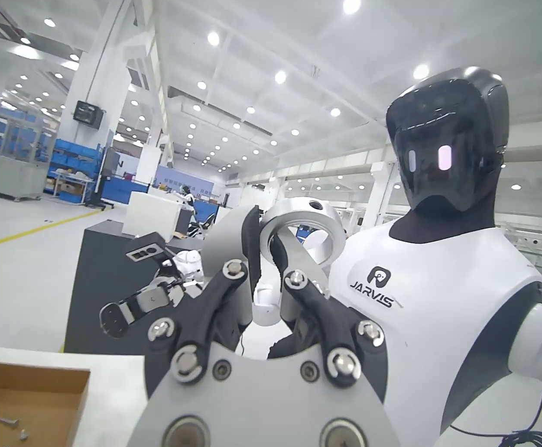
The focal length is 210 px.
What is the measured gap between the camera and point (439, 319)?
0.822 ft

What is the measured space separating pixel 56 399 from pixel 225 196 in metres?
7.113

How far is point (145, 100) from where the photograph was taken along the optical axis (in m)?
6.377

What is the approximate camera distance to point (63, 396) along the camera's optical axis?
1.318 ft

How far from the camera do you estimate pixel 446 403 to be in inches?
9.60

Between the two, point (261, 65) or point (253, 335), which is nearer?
point (253, 335)

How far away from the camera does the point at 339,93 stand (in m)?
5.255

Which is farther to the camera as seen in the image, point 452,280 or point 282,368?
point 452,280

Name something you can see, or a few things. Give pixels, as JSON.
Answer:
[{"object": "ring", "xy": [303, 231]}]

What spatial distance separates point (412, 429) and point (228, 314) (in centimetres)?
37.7

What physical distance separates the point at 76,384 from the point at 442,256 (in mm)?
783

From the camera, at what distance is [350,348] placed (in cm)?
6.4

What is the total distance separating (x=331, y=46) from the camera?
413.9 centimetres

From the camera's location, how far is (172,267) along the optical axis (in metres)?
0.452

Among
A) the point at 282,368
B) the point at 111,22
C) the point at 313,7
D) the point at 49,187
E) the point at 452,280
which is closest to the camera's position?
the point at 282,368

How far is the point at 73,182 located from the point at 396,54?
8.227m

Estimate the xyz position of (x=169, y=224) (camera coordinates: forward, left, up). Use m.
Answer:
(1.234, 0.617, -0.004)

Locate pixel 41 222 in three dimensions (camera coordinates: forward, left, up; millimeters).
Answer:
(3270, 3993, 16)
